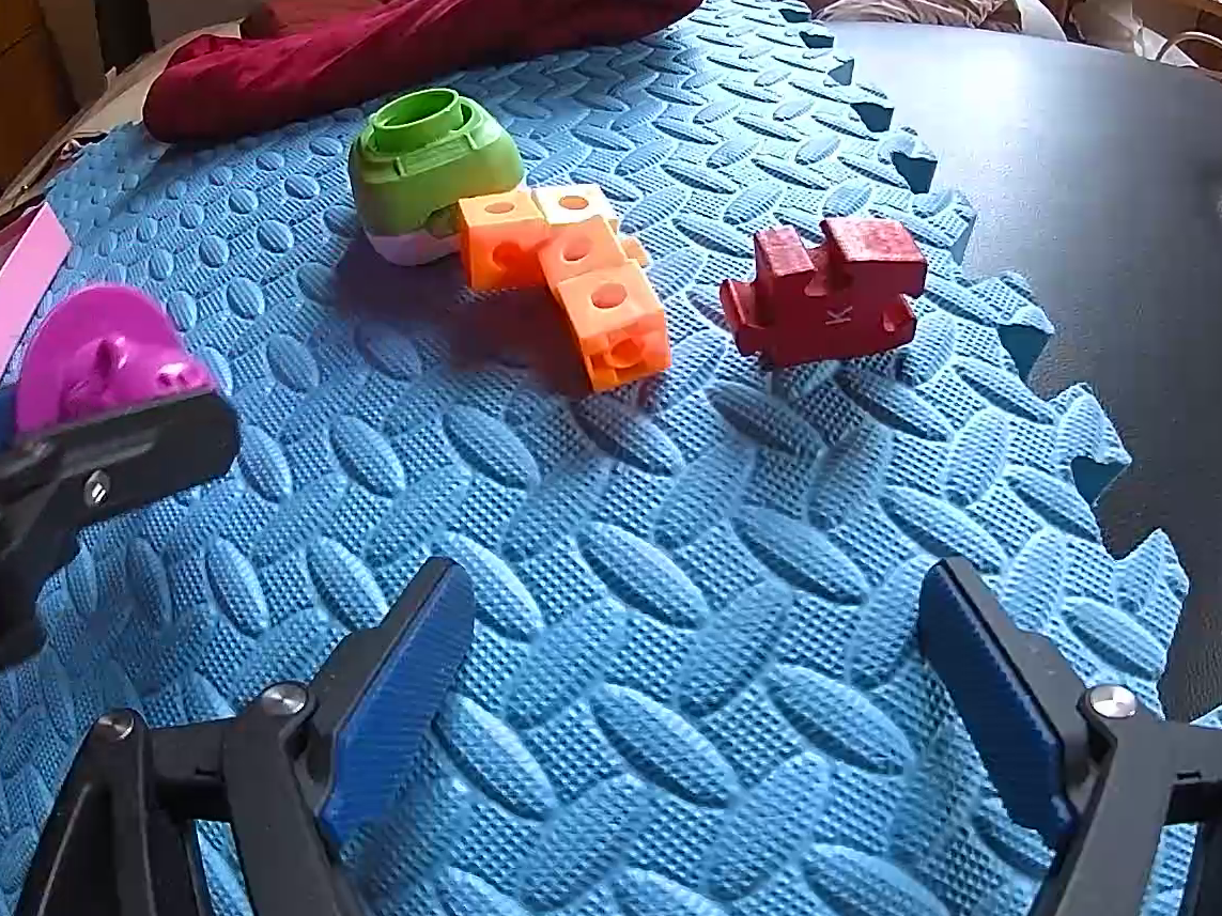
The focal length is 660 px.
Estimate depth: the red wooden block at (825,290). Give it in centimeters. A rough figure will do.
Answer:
It's 14 cm away.
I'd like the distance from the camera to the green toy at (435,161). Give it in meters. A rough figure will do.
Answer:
0.16 m or so.
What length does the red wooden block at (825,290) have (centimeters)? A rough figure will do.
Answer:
Estimated 5 cm.
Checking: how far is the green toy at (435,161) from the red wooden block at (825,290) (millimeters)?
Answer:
Looks like 110 mm.
